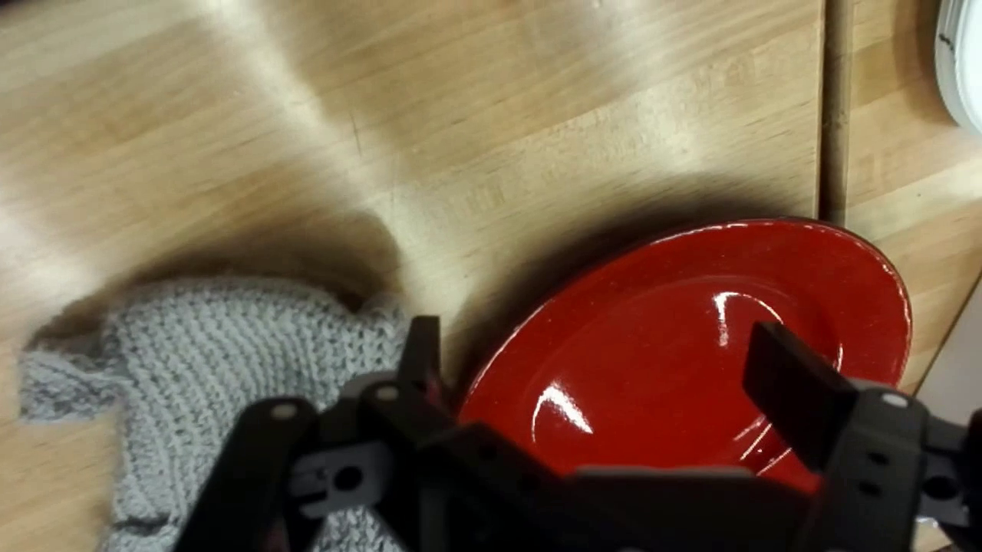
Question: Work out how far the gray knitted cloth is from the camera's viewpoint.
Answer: 21.2 cm

